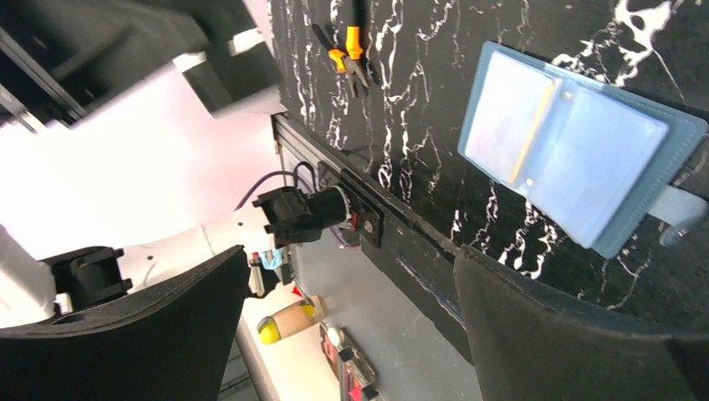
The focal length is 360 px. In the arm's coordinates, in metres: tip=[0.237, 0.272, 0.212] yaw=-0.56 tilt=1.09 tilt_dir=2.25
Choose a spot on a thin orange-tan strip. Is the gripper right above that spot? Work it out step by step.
Thin orange-tan strip: at (535, 125)
Spot straight below the gripper: (602, 156)
Offset right in the image ≈ -0.054 m
Offset up in the image ≈ 0.002 m
Image right, in the arm's axes = (cos(yaw), sin(yaw)) = (cos(-0.56), sin(-0.56)) = (0.847, -0.531)
Image up, in the arm's axes = (-sin(yaw), cos(yaw)) = (0.531, 0.847)
Move = offset right × image right + offset up × image up = -0.054 × (0.847, -0.531) + 0.002 × (0.531, 0.847) = (-0.045, 0.030) m
Goal = tip + move = (0.237, 0.272) + (-0.045, 0.030) = (0.192, 0.302) m
Length of the move = √((-0.045)² + 0.030²) = 0.054 m
Lined up (within 0.02 m)? 0.054 ≥ 0.02, so no
